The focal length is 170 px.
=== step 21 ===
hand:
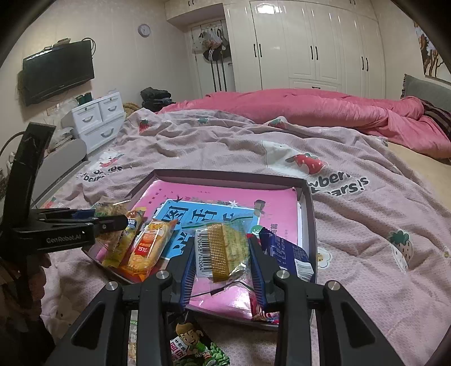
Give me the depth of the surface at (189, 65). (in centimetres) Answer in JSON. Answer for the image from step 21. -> {"value_cm": 258}
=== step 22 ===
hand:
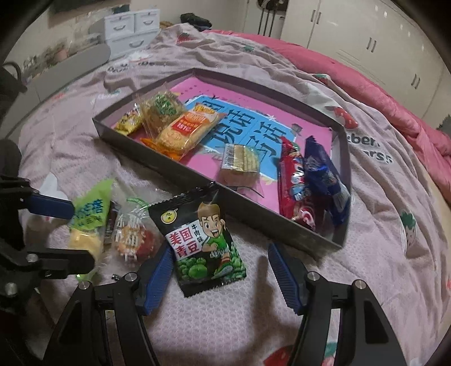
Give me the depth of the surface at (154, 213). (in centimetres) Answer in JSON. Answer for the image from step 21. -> {"value_cm": 28}
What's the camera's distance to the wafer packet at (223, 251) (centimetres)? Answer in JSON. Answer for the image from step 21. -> {"value_cm": 11}
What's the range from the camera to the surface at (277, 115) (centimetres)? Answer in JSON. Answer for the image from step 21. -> {"value_cm": 57}
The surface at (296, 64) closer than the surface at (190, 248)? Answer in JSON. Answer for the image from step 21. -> {"value": false}
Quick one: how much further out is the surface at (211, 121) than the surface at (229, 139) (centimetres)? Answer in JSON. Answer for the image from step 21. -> {"value_cm": 12}
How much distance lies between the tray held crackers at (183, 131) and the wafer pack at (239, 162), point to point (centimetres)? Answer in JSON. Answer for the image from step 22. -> {"value_cm": 7}
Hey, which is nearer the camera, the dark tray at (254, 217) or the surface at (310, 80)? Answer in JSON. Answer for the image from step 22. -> {"value": "dark tray at (254, 217)"}
